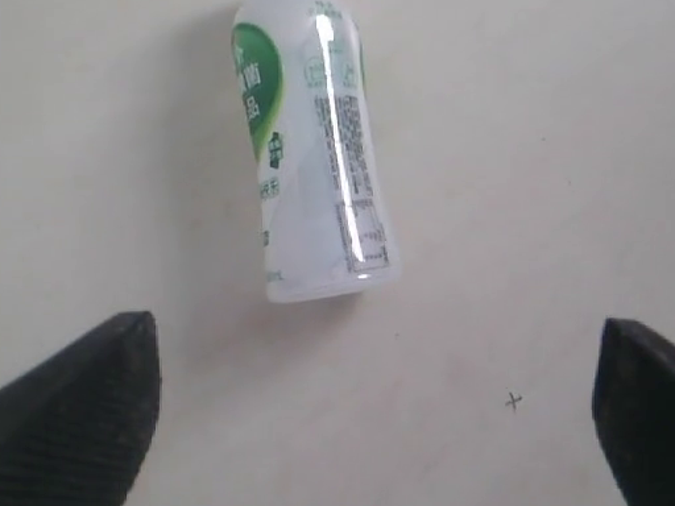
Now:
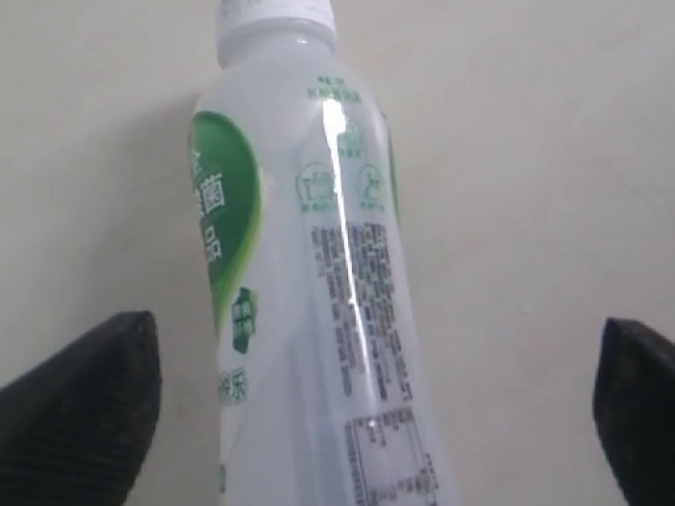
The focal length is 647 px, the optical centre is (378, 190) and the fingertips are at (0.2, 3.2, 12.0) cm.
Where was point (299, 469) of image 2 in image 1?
[311, 226]
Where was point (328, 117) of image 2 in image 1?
[321, 28]
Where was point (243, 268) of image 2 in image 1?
[274, 121]
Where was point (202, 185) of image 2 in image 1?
[244, 70]
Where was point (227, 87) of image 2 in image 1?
[257, 7]
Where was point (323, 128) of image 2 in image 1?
[318, 35]
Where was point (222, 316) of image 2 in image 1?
[261, 150]
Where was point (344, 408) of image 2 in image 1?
[335, 196]
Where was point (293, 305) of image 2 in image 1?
[305, 141]
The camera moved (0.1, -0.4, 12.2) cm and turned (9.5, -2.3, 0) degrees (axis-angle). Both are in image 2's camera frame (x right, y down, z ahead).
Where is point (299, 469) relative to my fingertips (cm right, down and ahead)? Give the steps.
Same point in image 1: (311, 226)
Lens distortion: small
With the camera's turn undone = (311, 226) rotated by (-9.5, 2.3, 0) degrees = (336, 335)
Parallax in y = 335 − 469 = -134 px
Pixels from centre = 335 − 190 = 145 px
Depth = (focal length × move down − pixels from centre × move ahead) ÷ parallax = (647 × (-0.4) − 145 × 12.2) ÷ (-134) = (-258.8 − 1769) ÷ (-134) = -2027.8 ÷ (-134) = 15.1 cm
Right of the camera = (x − centre x) × depth ÷ focal length = (299 − 378) × 15.1 ÷ 647 = -1.8 cm
Down from the camera = (y − centre y) × depth ÷ focal length = (469 − 190) × 15.1 ÷ 647 = 6.5 cm
Offset = (right, down, depth) − fingertips = (-1.8, 6.5, 15.1) − (0.2, 3.2, 12.0) = (-2.0, 3.3, 3.1) cm
If I closed now, would that point be between the fingertips? no
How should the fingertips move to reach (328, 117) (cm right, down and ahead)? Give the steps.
Same point in image 1: (321, 28)
Lens distortion: small, but the shift is too small to rely on once the turn is undone
Estimated depth ≈ 18.4 cm
Right of the camera = (x − centre x) × depth ÷ focal length = (328 − 378) × 18.4 ÷ 647 = -1.4 cm
Down from the camera = (y − centre y) × depth ÷ focal length = (117 − 190) × 18.4 ÷ 647 = -2.1 cm
Offset = (right, down, depth) − fingertips = (-1.4, -2.1, 18.4) − (0.2, 3.2, 12.0) = (-1.6, -5.3, 6.4) cm
If I closed now, would that point be between the fingertips? no
